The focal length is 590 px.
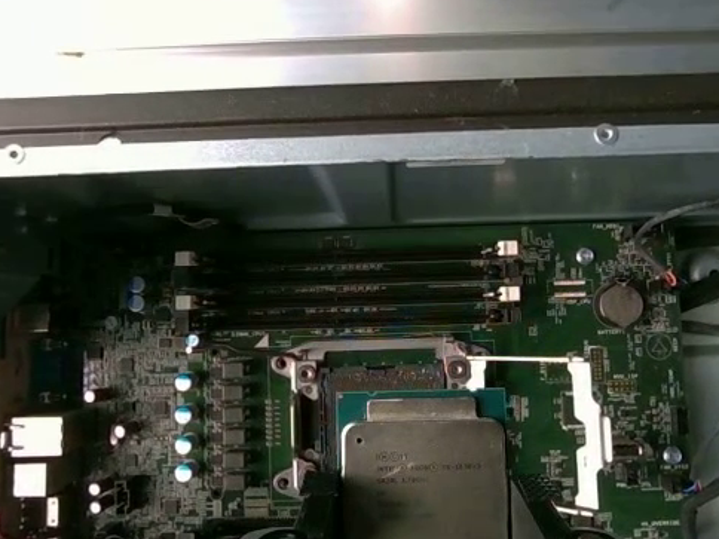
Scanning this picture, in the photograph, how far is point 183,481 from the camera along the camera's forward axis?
280 mm

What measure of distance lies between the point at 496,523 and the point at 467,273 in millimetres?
144

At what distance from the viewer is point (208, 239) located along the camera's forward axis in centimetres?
28.9

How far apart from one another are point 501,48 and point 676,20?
0.305ft

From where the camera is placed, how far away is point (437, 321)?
10.91 inches

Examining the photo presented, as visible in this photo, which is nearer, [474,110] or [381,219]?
[474,110]

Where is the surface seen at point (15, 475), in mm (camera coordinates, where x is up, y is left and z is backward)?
(-89, 147, -258)

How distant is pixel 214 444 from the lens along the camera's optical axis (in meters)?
0.28

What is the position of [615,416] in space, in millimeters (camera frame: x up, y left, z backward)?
(-69, -120, -269)

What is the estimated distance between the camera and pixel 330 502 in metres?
0.14

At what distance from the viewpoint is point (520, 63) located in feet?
0.98

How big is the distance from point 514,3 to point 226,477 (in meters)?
0.28

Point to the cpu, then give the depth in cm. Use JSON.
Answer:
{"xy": [424, 505], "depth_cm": 15.0}

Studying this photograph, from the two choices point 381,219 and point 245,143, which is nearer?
point 245,143

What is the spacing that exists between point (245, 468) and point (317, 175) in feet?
0.52

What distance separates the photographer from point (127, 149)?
140mm

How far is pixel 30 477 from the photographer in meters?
0.26

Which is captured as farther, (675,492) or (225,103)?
(675,492)
